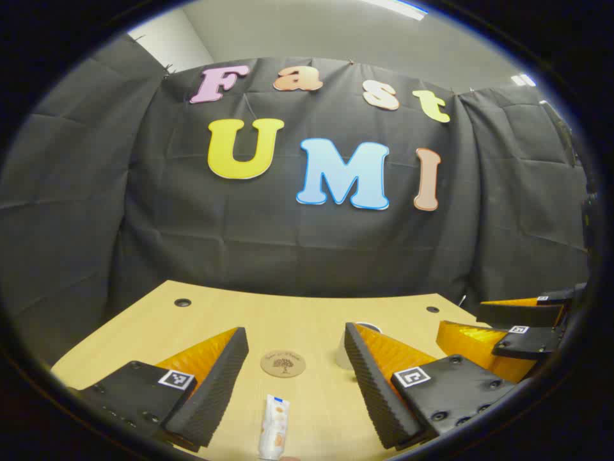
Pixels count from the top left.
**Question:** Depth reading at point (x=212, y=101)?
[a] 0.844m
[b] 0.500m
**Answer:** a

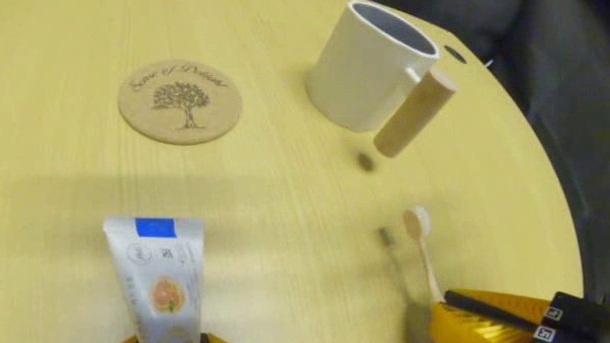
**Question:** Depth reading at point (x=77, y=79)?
[a] 0.217m
[b] 0.460m
[c] 0.102m
**Answer:** a

